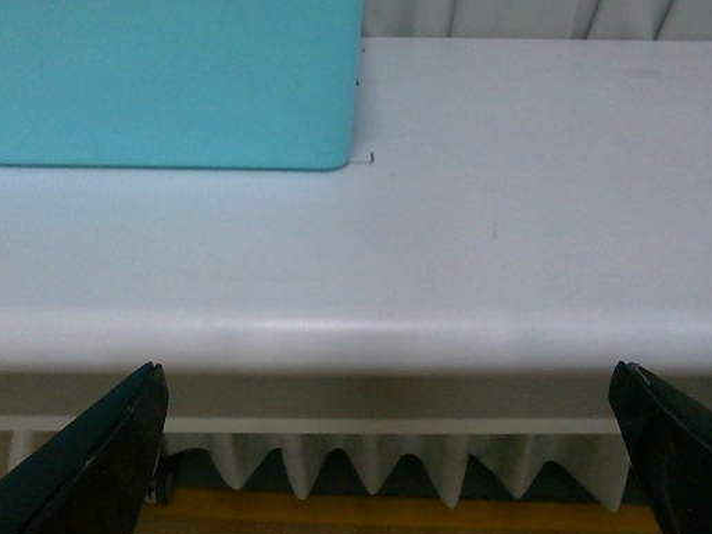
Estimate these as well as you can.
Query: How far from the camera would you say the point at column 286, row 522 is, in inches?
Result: Roughly 35.0 in.
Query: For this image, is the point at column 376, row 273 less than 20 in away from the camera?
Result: Yep.
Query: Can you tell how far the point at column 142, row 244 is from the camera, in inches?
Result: It's 10.4 in away.
